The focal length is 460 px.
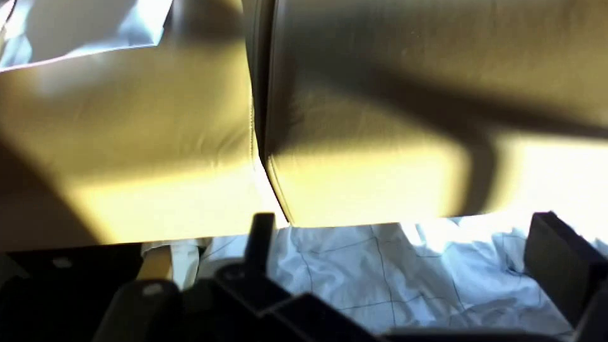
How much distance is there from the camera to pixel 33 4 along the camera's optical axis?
2.236 feet

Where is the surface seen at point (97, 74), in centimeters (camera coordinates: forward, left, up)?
(66.3, 28.9, 13.5)

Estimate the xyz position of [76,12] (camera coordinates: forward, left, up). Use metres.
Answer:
(0.638, 0.305, 0.213)

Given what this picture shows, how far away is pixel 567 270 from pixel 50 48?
66.3 centimetres

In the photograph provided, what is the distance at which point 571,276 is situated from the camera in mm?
131

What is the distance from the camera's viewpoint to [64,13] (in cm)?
64.8

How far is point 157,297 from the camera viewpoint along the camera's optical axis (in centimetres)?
10.5

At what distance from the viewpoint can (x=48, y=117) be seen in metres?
0.676

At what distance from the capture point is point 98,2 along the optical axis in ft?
2.082

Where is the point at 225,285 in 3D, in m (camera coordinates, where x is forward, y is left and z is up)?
(0.111, 0.019, -0.028)

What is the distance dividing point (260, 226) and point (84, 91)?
61.5 centimetres

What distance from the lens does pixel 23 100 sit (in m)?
0.693

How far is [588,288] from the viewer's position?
0.406ft

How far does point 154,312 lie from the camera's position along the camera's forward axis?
0.327 feet
